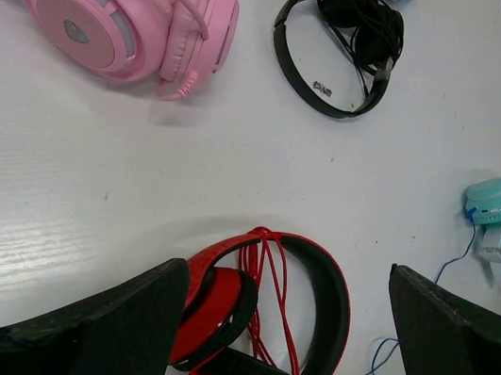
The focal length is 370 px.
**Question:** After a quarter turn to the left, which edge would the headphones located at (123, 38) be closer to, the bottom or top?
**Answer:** Bottom

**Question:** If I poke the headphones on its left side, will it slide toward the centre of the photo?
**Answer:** Yes

